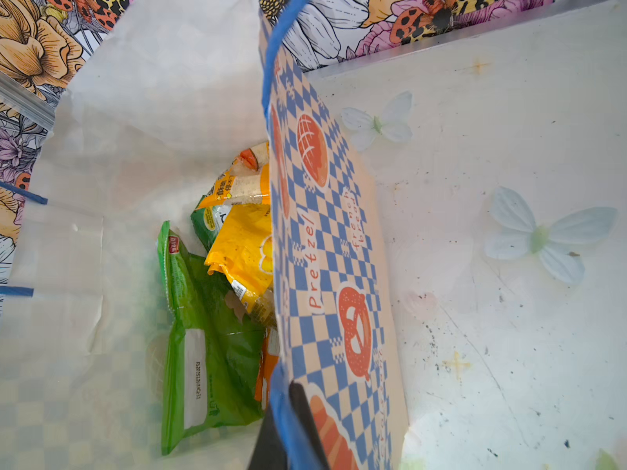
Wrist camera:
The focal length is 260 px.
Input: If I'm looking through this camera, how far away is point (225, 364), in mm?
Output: 249 millimeters.
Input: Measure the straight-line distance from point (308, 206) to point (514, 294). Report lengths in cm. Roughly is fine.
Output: 28 centimeters.
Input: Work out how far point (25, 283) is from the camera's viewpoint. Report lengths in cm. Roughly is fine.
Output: 15 centimeters.
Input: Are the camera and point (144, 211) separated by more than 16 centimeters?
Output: Yes.
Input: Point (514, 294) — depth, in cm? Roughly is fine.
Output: 30 centimeters.
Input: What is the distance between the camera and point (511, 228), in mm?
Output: 323 millimeters.
